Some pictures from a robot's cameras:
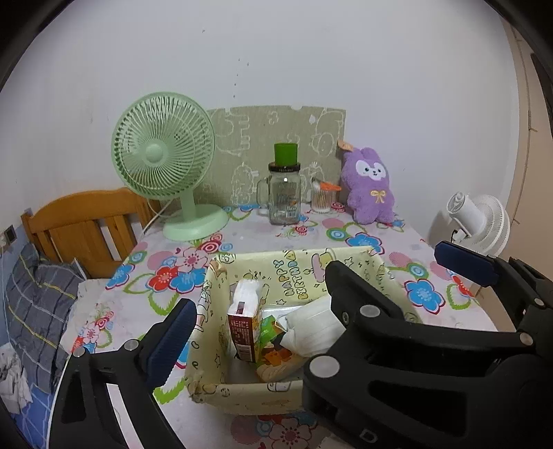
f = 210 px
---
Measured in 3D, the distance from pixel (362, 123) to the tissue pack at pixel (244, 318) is 59 centimeters.
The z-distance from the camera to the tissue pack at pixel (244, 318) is 16 centimeters.
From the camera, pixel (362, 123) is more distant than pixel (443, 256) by 38 centimeters.
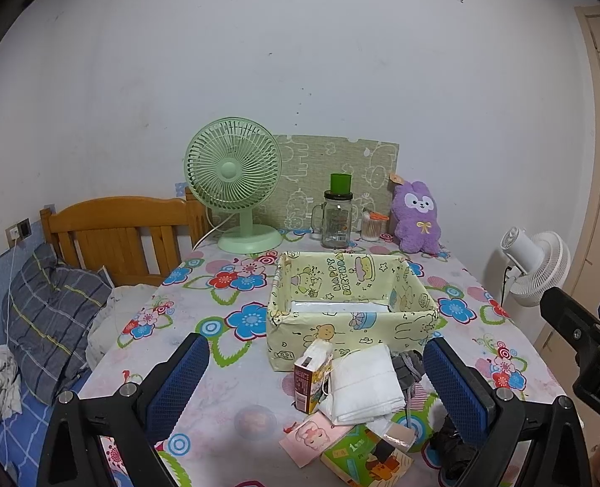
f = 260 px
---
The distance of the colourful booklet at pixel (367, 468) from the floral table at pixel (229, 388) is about 18 centimeters.
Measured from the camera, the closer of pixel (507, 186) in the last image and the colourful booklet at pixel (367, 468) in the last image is the colourful booklet at pixel (367, 468) in the last image.
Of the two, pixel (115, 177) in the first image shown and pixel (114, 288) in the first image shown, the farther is pixel (115, 177) in the first image shown.
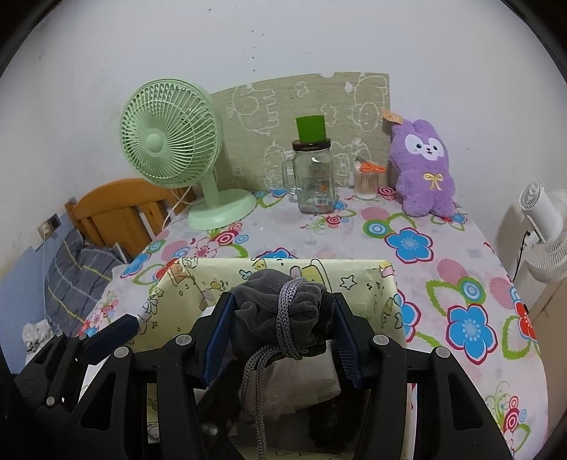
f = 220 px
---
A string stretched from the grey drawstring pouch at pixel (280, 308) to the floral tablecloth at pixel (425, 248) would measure 30 centimeters.
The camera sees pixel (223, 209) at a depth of 46 centimeters.
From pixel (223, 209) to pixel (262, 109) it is 25 centimeters.
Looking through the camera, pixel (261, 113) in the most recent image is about 45 centimeters away.
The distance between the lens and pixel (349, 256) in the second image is 39 centimeters.
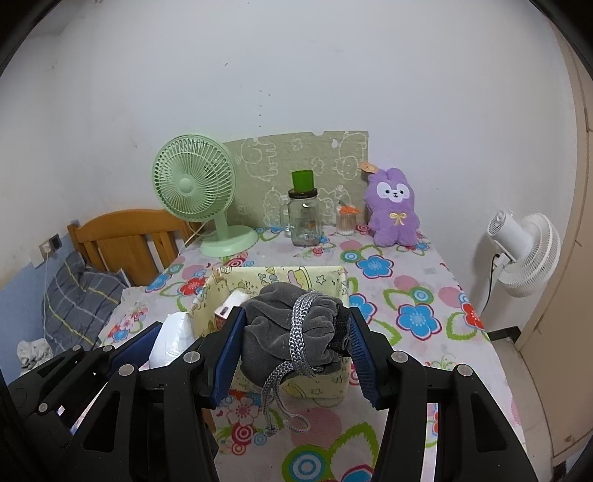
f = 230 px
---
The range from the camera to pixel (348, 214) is 60 centimeters.
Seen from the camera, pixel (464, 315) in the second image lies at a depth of 38 centimeters.
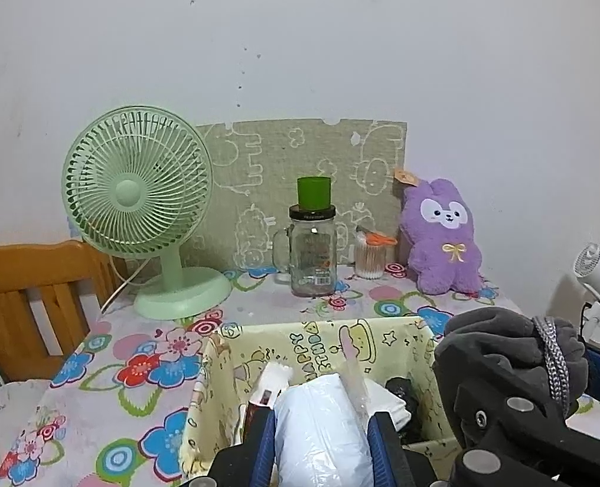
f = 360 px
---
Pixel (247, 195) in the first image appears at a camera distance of 60 centimeters.
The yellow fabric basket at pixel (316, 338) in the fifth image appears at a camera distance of 31 centimeters.
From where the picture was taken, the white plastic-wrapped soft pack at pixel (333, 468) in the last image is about 9 centimeters away.
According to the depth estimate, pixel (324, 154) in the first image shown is 55 centimeters from the camera.
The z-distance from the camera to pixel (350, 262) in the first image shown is 25 centimeters.
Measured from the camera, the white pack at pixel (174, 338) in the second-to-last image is 11 centimeters away.
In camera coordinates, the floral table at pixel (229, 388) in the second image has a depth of 27 centimeters.
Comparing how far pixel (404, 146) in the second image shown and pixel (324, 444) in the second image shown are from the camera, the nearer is pixel (324, 444) in the second image shown.
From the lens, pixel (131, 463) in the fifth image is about 27 centimeters away.
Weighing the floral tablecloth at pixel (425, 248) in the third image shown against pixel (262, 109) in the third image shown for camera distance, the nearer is the floral tablecloth at pixel (425, 248) in the third image shown.
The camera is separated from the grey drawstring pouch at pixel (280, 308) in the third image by 10 centimeters.
